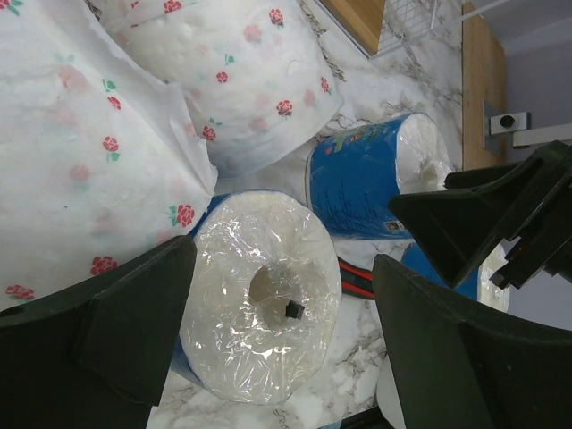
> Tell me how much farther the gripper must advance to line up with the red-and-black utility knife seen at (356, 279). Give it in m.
0.111 meters
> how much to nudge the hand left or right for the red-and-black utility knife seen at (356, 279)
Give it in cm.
Right 8.0 centimeters
